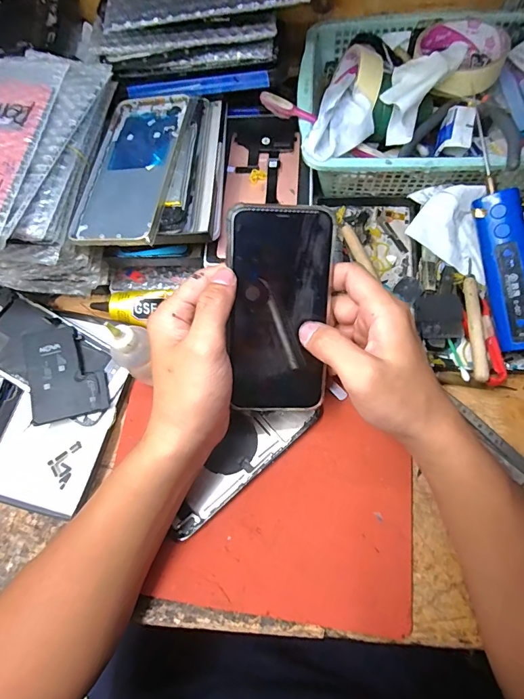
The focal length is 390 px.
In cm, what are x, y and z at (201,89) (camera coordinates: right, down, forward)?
(-5.8, -25.0, 37.8)

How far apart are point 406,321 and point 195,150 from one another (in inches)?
9.83

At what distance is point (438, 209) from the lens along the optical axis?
0.37 m

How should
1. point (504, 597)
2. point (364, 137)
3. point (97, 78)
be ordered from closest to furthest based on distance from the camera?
point (504, 597) < point (97, 78) < point (364, 137)

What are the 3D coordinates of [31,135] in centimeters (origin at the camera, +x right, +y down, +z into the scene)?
(-17.9, -16.6, 30.5)

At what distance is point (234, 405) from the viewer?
0.30 m

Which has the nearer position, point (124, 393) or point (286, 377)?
point (286, 377)

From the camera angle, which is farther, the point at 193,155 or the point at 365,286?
the point at 193,155

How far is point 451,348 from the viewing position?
0.35 m

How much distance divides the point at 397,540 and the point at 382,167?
0.31 meters

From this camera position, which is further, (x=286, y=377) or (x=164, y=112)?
(x=164, y=112)

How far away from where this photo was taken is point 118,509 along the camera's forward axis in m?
0.26

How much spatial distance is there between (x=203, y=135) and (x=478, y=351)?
318mm

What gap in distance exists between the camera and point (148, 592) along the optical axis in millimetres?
314

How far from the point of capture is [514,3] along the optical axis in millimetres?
382

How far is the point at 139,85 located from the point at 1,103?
13.1 centimetres

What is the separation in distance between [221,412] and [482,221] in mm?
266

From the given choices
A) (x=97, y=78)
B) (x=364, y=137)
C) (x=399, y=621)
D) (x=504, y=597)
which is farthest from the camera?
(x=364, y=137)

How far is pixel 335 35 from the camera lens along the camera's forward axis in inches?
16.27

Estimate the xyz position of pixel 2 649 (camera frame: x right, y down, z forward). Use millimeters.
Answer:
(-165, 190, 249)

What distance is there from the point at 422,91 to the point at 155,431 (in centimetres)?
36.3

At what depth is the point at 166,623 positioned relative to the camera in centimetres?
30.8

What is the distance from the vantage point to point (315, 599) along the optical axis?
30.0 centimetres
